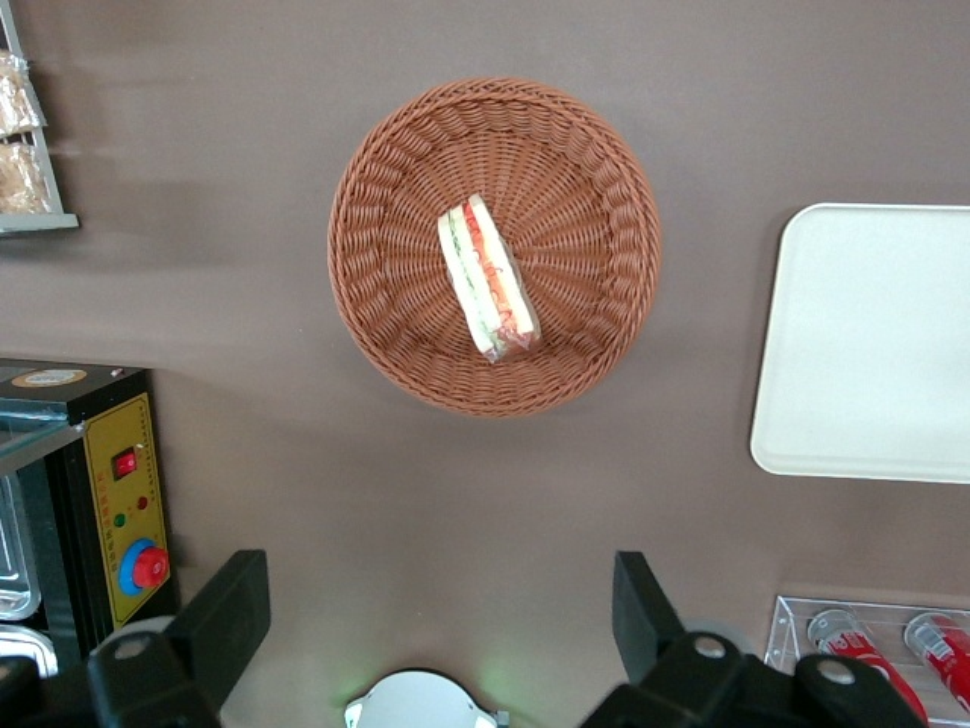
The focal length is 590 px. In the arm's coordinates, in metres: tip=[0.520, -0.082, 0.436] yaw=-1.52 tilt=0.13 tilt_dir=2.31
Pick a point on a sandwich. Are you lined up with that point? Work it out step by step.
Sandwich: at (488, 276)
Going straight down, the gripper lands at: (509, 343)
Error right in the picture ~ -0.019 m
Error up in the picture ~ 0.049 m
Picture right, in the arm's axes = (cos(yaw), sin(yaw)) = (cos(-1.52), sin(-1.52)) = (0.051, -0.999)
Picture up, in the arm's axes = (-sin(yaw), cos(yaw)) = (0.999, 0.051)
Move = error right * picture right + error up * picture up = -0.019 * (0.051, -0.999) + 0.049 * (0.999, 0.051) = (0.048, 0.021) m
Goal = tip + move = (0.520, -0.082) + (0.048, 0.021) = (0.568, -0.061) m
Length of the move = sqrt(0.048**2 + 0.021**2) = 0.052 m
Lined up (within 0.02 m)? 0.052 >= 0.02, so no
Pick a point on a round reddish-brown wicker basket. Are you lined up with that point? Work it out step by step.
Round reddish-brown wicker basket: at (591, 228)
Going straight down, the gripper lands at: (509, 343)
Error right in the picture ~ 0.069 m
Error up in the picture ~ 0.087 m
Picture right, in the arm's axes = (cos(yaw), sin(yaw)) = (cos(-1.52), sin(-1.52)) = (0.051, -0.999)
Picture up, in the arm's axes = (-sin(yaw), cos(yaw)) = (0.999, 0.051)
Move = error right * picture right + error up * picture up = 0.069 * (0.051, -0.999) + 0.087 * (0.999, 0.051) = (0.090, -0.064) m
Goal = tip + move = (0.520, -0.082) + (0.090, -0.064) = (0.610, -0.146) m
Length of the move = sqrt(0.090**2 + (-0.064)**2) = 0.110 m
Lined up (within 0.02 m)? 0.110 >= 0.02, so no
